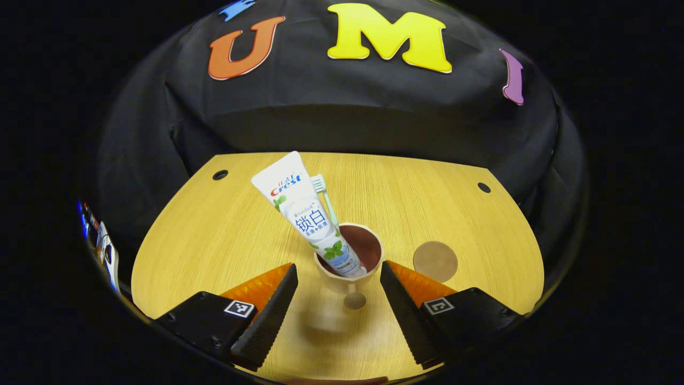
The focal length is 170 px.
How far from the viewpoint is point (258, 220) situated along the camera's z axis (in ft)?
0.976

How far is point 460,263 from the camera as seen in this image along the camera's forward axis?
225mm

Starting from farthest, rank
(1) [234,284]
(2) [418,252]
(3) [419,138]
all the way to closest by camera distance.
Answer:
(3) [419,138]
(2) [418,252]
(1) [234,284]

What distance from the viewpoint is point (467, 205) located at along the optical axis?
33.2cm

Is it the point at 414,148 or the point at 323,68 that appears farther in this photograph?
the point at 414,148

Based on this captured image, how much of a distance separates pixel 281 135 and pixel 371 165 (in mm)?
279

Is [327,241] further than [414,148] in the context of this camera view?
No

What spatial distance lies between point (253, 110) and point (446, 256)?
0.616 metres

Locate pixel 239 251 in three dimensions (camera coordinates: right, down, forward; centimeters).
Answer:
(-17.3, 10.8, 24.3)

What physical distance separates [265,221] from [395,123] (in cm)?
41.6

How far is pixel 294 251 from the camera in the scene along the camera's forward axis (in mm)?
254

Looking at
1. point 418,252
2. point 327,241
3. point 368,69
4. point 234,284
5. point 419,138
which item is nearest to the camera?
point 327,241

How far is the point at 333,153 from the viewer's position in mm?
488

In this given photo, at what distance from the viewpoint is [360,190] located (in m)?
0.367

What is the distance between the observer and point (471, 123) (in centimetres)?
35.8

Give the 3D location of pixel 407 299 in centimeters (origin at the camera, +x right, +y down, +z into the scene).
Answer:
(4.1, 7.2, 8.1)

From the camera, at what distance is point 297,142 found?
1.557 ft

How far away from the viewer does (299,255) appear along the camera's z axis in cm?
24.9

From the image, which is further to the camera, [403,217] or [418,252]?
[403,217]

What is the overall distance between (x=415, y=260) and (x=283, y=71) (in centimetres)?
57.3

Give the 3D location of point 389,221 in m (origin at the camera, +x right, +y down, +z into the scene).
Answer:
(0.091, 0.053, 0.302)

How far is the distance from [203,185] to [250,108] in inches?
11.29

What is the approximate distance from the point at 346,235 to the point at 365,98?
0.376 m
